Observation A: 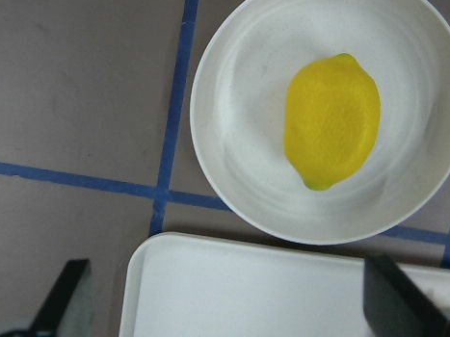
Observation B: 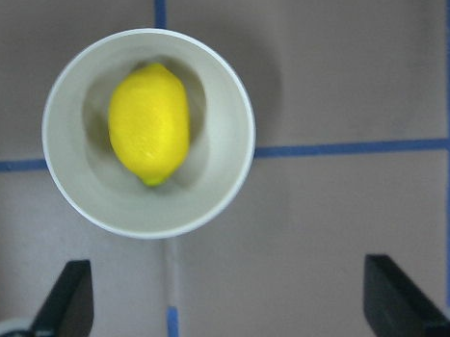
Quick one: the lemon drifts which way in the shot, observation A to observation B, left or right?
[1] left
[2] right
1
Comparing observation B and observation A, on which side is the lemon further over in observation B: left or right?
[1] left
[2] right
1
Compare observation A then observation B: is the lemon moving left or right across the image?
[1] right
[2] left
2
